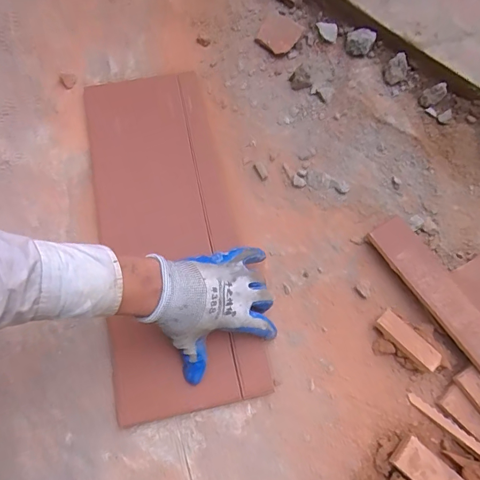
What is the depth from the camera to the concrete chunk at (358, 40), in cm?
68.0
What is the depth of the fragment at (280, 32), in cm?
70.3
